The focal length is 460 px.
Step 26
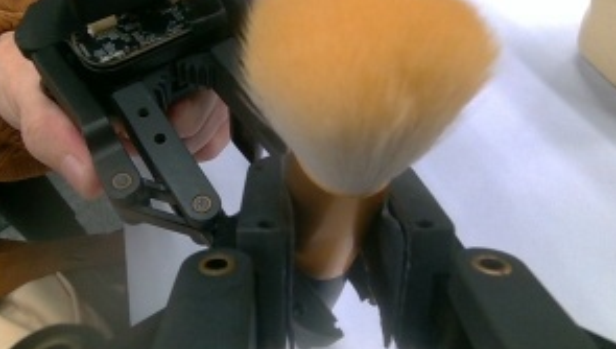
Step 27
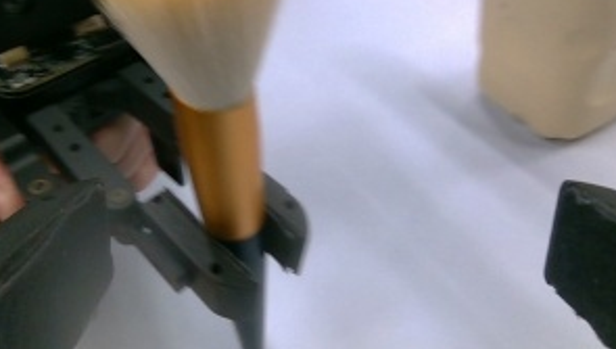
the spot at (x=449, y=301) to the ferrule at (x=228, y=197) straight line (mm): 164
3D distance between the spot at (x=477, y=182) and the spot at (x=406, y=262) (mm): 68
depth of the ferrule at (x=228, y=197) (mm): 111
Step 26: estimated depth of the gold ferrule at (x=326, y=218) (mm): 85
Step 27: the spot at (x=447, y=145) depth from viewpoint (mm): 298
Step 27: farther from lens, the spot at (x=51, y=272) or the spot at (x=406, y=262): spot at (x=406, y=262)
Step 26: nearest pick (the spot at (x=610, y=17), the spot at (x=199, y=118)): spot at (x=199, y=118)
